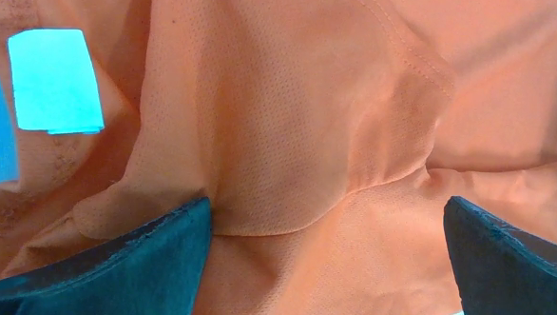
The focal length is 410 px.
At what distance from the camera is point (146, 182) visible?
0.130 meters

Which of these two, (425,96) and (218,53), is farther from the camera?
(425,96)

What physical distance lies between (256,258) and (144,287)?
5.5cm

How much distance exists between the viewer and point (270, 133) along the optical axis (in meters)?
0.142

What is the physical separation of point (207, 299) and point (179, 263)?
2.8 cm

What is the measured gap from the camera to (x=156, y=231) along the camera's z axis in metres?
0.115

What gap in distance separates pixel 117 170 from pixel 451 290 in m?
0.215

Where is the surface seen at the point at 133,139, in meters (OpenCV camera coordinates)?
(-0.045, -0.006, 0.135)

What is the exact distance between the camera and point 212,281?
151mm

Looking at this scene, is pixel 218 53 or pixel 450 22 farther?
pixel 450 22

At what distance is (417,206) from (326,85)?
3.80 inches

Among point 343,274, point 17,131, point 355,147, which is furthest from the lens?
point 343,274

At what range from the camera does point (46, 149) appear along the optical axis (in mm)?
121

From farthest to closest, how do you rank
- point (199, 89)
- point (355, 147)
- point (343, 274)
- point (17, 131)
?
1. point (343, 274)
2. point (355, 147)
3. point (199, 89)
4. point (17, 131)

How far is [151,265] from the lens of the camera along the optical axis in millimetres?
110

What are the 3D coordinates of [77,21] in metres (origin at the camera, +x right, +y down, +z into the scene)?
(-0.056, -0.038, 0.121)

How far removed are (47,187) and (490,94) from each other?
24.0cm

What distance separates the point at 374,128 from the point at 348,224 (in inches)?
1.84

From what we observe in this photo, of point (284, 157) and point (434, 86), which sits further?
point (434, 86)

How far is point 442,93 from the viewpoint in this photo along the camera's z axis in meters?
0.193

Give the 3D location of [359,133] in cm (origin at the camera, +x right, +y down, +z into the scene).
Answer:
(3.5, -1.0, 17.4)

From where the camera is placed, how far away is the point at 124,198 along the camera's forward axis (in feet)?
0.416

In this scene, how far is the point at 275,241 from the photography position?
0.504ft
